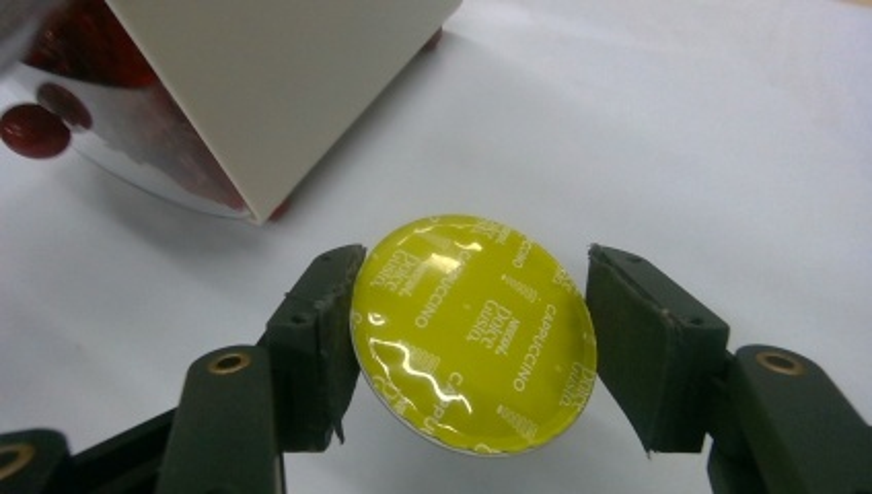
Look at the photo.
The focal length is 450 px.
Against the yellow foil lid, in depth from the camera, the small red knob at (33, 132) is farther.
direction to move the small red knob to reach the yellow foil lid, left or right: right
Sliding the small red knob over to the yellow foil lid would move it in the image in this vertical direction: down.
